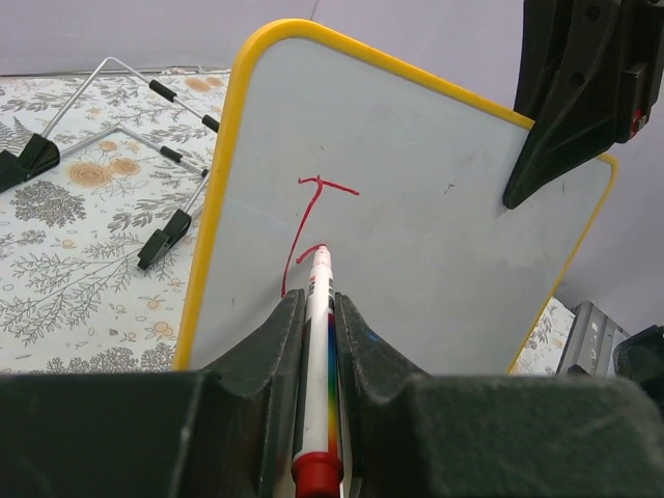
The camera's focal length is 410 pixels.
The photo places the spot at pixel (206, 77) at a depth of 68.0 cm.
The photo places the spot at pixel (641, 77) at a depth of 23.2 cm.
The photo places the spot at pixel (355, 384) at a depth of 7.1 cm.
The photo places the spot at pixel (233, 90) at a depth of 13.7 cm.
